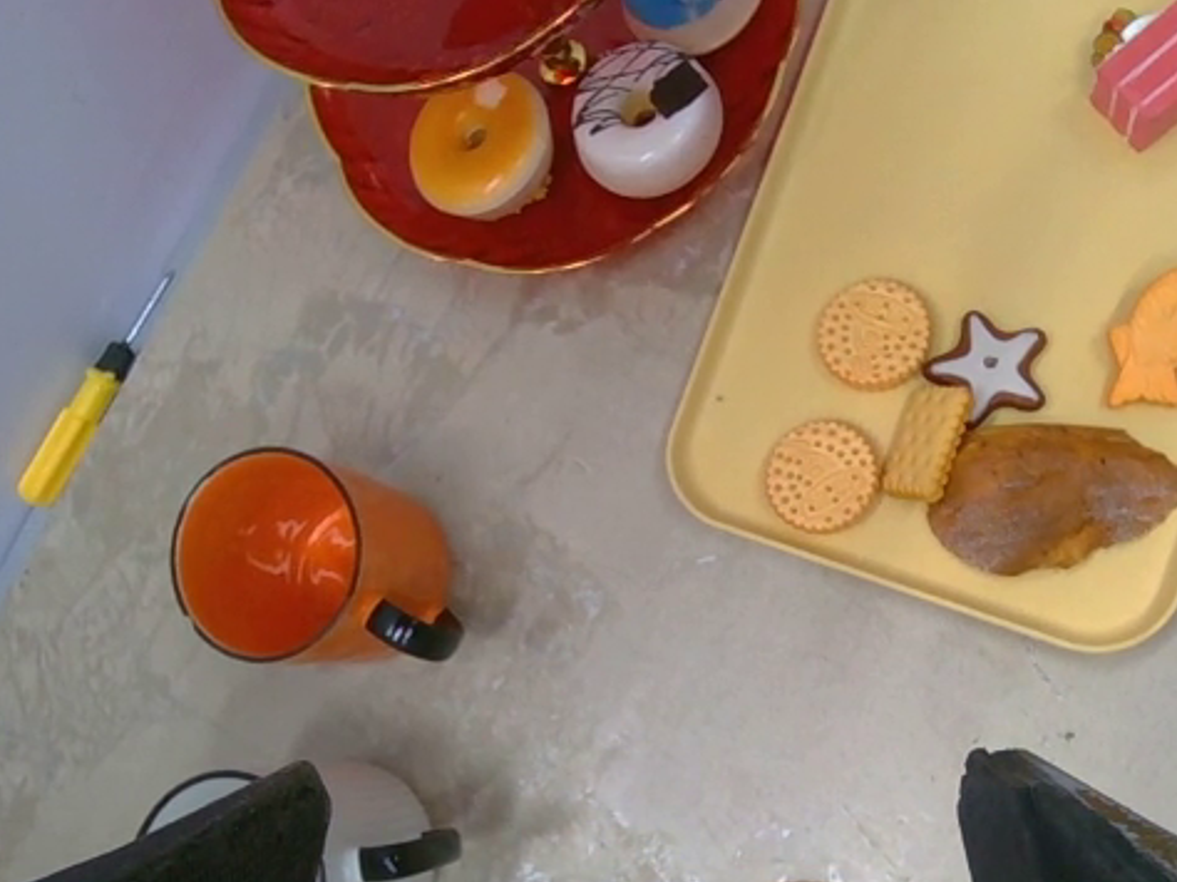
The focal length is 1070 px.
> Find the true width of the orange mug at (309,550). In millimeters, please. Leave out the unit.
113
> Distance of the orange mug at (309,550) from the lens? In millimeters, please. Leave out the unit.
479
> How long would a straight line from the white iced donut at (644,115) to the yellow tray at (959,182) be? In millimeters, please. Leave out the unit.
140
